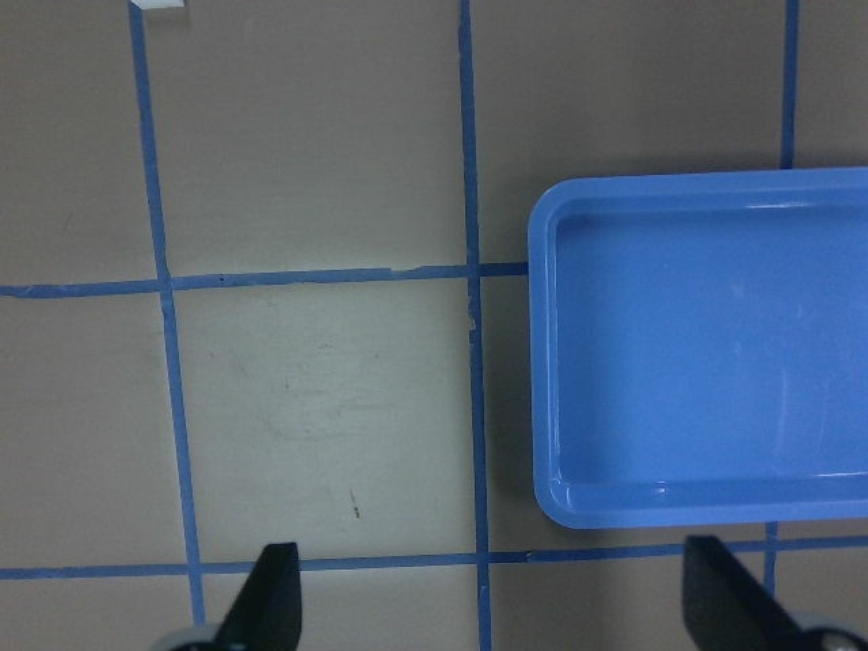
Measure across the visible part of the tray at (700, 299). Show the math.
Actual size ~ 26.5 cm
Edges: (697, 175), (706, 522)
Size in pixels = sqrt((706 - 697)**2 + (522 - 175)**2) = 347 px
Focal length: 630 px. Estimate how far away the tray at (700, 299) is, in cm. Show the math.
Depth = focal length * actual size / size in pixels = 630 * 26.5 / 347 = 48.1 cm
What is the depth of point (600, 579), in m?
0.529
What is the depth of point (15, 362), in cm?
50.0
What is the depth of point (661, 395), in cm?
50.3
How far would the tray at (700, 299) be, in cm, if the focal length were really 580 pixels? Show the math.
Depth = focal length * actual size / size in pixels = 580 * 26.5 / 347 = 44.3 cm
